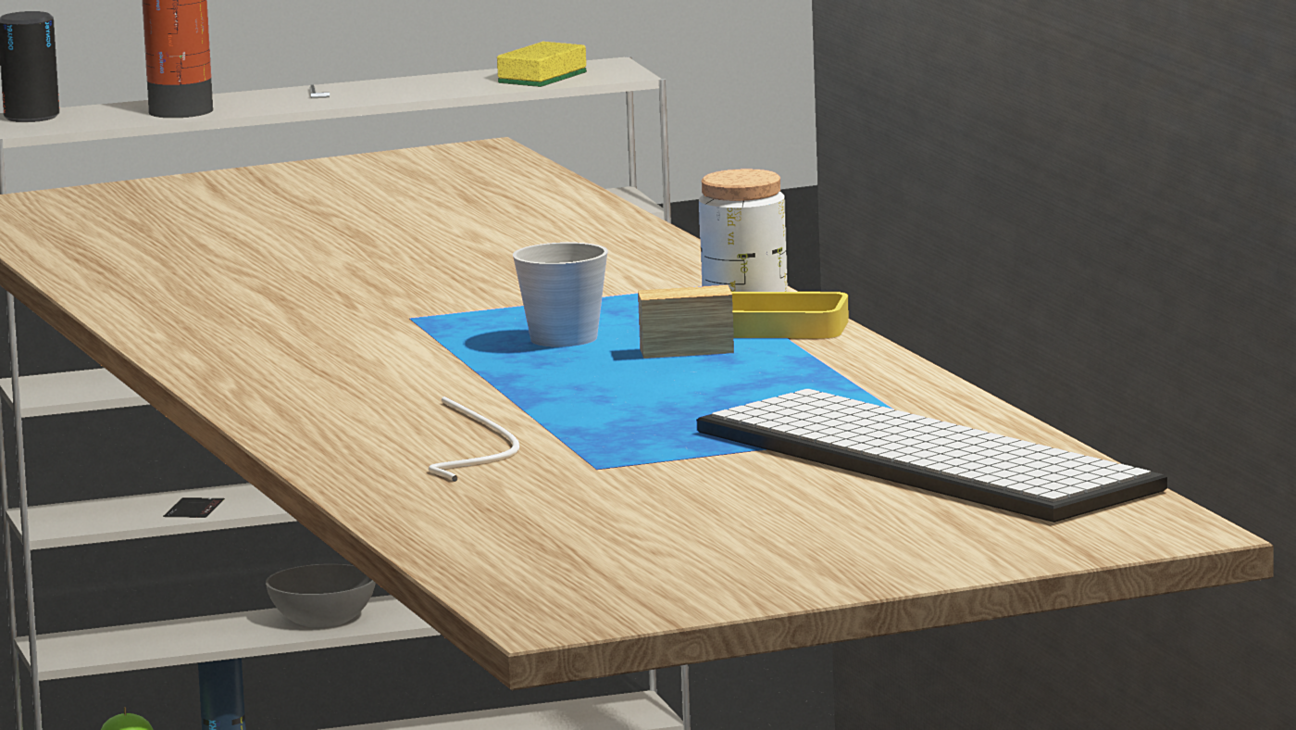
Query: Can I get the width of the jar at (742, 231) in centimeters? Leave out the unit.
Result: 8
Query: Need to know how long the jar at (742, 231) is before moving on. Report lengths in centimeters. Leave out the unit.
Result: 11
